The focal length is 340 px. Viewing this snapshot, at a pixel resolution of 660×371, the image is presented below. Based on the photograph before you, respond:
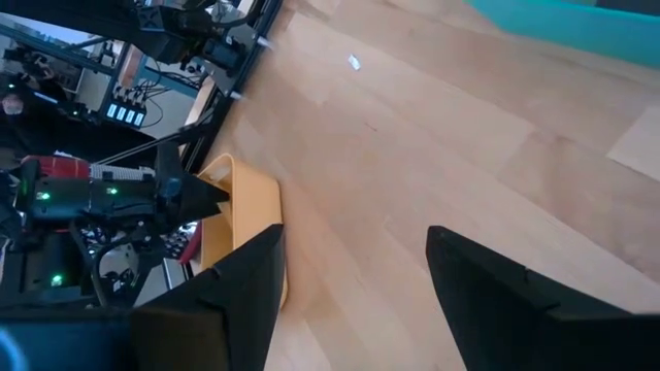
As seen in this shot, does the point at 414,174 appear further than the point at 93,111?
No

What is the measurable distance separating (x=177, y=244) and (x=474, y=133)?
1.641 feet

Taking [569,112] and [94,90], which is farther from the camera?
[94,90]

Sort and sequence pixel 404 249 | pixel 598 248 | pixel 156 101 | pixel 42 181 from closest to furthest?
pixel 598 248, pixel 404 249, pixel 42 181, pixel 156 101

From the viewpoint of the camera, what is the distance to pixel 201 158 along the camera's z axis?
0.663 meters

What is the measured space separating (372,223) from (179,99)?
2.326 meters

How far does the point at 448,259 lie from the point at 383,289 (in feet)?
0.744

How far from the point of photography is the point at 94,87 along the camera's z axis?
1.824 m

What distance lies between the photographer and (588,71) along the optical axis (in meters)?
0.225

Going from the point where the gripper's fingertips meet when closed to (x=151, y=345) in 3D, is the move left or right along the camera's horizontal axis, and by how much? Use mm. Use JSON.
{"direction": "left", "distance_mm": 30}

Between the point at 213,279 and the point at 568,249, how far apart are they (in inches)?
9.03

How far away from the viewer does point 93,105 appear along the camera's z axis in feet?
5.965

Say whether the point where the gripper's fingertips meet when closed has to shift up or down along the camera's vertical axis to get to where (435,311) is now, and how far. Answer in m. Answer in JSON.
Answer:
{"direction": "down", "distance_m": 0.084}

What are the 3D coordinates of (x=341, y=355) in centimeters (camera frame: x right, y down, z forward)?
(1.3, 16.6, 32.1)

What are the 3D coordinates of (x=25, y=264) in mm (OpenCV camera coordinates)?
(-287, 77, 314)

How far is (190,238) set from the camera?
1.869 ft

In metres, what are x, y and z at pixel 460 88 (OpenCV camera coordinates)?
(0.116, -0.084, 0.292)

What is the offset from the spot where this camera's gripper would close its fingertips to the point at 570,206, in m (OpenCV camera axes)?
(0.148, -0.003, 0.107)

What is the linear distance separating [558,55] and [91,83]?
2.195 meters

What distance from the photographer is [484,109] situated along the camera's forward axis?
10.73 inches

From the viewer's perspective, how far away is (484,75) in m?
0.279

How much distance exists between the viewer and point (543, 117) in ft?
0.784

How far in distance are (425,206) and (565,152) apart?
0.110 meters

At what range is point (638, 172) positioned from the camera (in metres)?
0.196

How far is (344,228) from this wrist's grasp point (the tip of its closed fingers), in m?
0.248

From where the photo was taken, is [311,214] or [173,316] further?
[311,214]

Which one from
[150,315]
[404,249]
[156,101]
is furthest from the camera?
[156,101]
